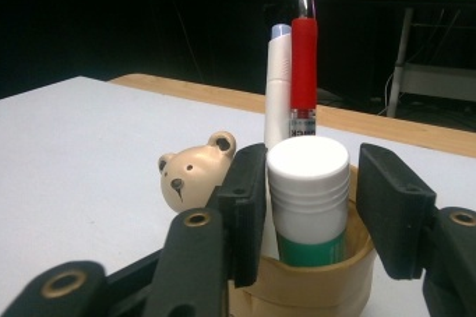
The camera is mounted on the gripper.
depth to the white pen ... 129 millimeters
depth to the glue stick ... 74 millimeters
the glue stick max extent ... 36 millimeters
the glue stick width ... 20 millimeters
